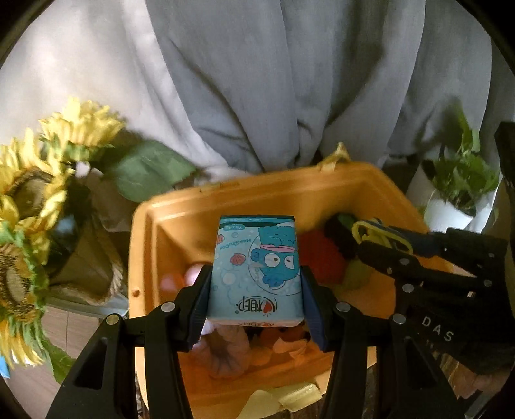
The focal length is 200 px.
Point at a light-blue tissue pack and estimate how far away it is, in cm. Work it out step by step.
Location: (255, 269)
Edge pixels: (212, 271), (300, 271)
Size in the image = 300 - 212 = 88 px
Actual size ≈ 5.0 cm
Distance from the camera = focal length × actual size / size in the image = 200 × 5.0 / 88 = 11.4 cm
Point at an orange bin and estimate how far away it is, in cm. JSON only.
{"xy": [257, 190], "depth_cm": 19.7}
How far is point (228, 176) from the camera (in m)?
0.339
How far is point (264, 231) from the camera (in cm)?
12.5
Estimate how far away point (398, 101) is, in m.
0.175
